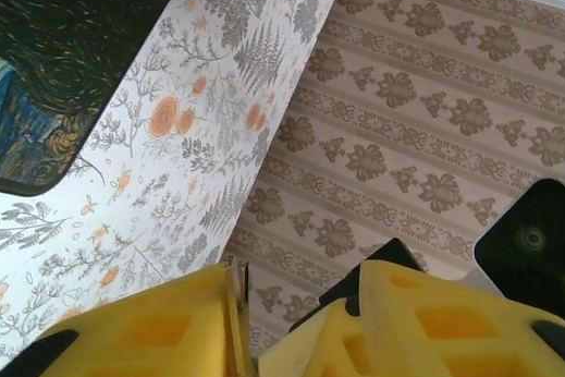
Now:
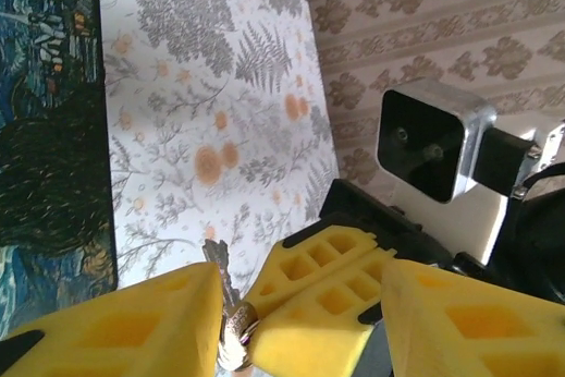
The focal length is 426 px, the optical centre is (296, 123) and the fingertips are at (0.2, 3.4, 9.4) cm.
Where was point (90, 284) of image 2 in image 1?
[43, 160]
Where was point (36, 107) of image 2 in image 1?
out of view
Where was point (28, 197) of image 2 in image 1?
[59, 28]
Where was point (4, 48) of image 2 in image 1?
out of view
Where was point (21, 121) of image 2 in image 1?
out of view
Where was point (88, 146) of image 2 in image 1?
[135, 23]
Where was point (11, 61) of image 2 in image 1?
out of view
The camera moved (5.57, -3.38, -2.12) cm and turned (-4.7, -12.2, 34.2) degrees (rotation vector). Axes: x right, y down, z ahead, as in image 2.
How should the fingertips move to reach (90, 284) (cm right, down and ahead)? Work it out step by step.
Same point in image 1: (43, 160)
Lens distortion: small
With the camera's turn undone = (43, 160) rotated by (4.7, 12.2, -34.2) degrees = (198, 223)
Disparity in x = 198 - 90 = 108 px
Pixels from centre = 198 - 296 = -98 px
Depth = (focal length * move right - pixels from centre * move ahead) / disparity = (426 * 5.57 - (-98) * (-2.12)) / 108 = (2372.82 - 207.76) / 108 = 2165.06 / 108 = 20.0 cm
Right of the camera ≈ -9.8 cm
Down from the camera ≈ 7.7 cm
Offset = (right, down, depth) - fingertips = (-9.8, 7.7, 20.0) - (0.2, 3.4, 9.4) = (-10.0, 4.3, 10.6) cm
Would the fingertips close on that exact spot? no
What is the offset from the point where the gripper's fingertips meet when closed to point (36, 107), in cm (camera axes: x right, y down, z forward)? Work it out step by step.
Same point in image 1: out of view, so can't triangulate
Depth by eye ≈ 18.9 cm
Right of the camera ≈ -11.7 cm
Down from the camera ≈ -0.7 cm
Offset = (right, down, depth) - fingertips = (-11.7, -0.7, 18.9) - (0.2, 3.4, 9.4) = (-11.9, -4.1, 9.5) cm
Would the fingertips close on that exact spot? no
